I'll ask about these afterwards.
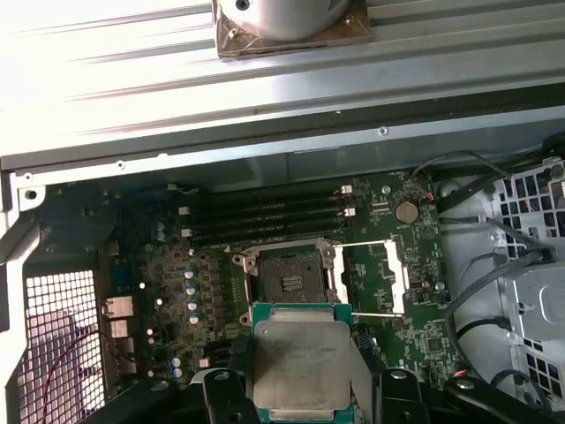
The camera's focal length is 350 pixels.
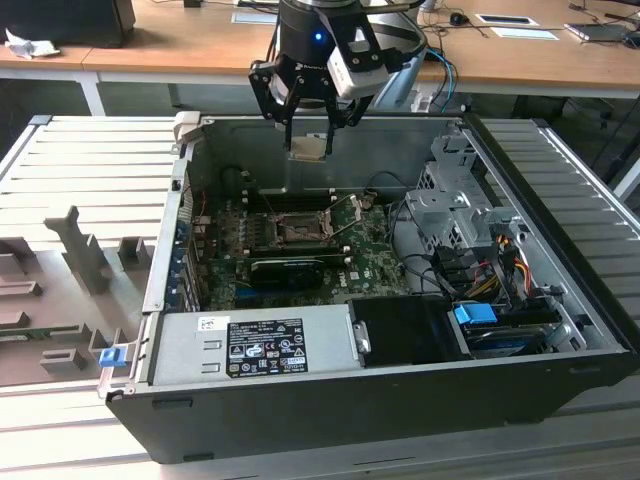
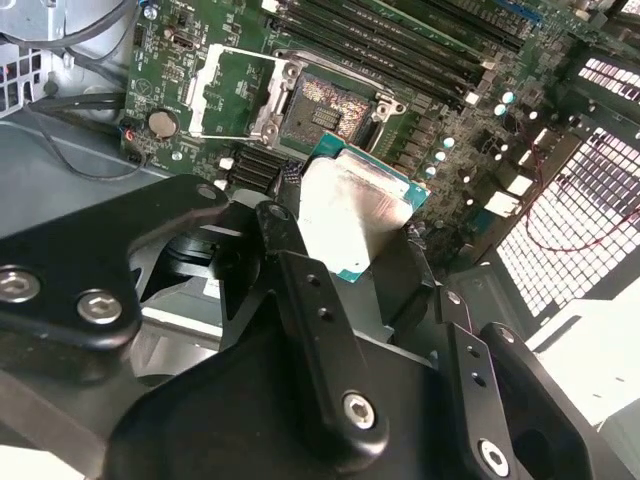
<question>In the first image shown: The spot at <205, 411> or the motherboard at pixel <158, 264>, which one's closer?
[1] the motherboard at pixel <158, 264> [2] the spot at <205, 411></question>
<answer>2</answer>
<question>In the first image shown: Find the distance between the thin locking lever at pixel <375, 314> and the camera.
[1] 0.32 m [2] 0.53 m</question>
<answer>1</answer>
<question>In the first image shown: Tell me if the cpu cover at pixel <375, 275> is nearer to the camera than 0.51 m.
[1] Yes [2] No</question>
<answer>1</answer>
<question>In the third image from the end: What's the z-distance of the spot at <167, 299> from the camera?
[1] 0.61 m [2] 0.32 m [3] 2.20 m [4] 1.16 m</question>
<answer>2</answer>
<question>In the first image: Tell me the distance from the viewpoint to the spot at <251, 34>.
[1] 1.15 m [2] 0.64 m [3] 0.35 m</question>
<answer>3</answer>
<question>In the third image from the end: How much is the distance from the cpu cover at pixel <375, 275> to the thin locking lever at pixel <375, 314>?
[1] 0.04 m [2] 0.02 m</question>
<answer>1</answer>
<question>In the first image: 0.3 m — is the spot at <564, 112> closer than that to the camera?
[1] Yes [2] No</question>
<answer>1</answer>
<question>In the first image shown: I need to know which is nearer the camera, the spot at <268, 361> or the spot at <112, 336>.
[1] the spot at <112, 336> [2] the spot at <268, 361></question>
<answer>2</answer>
